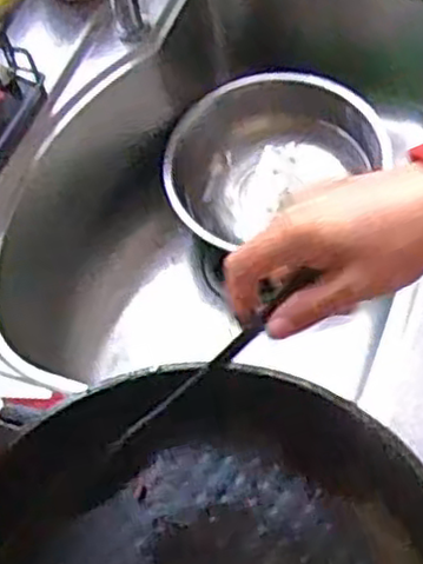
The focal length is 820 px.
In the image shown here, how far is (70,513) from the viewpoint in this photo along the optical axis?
1.670ft

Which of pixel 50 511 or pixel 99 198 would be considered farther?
pixel 99 198

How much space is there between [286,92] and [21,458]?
570 mm

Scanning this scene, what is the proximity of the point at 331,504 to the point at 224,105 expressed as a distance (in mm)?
531

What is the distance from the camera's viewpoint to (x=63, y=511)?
20.00 inches

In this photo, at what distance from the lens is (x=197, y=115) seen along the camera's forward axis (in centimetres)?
90.9

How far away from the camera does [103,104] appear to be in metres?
0.82

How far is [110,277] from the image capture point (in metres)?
0.91

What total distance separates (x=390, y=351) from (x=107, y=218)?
38.6 centimetres

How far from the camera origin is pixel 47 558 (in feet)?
1.65

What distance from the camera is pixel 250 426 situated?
1.724 feet

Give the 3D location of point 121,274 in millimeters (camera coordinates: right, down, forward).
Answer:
(-98, -8, 919)

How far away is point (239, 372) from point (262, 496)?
3.14 inches

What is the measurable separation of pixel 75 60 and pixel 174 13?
0.12 m

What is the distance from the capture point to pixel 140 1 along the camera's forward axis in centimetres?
83.7

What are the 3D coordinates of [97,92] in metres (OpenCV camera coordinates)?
(-0.110, -0.184, 0.812)

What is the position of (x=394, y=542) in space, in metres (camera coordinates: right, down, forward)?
(0.113, 0.161, 0.498)

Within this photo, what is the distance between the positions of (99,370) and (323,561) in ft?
1.36

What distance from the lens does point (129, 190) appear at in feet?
2.96
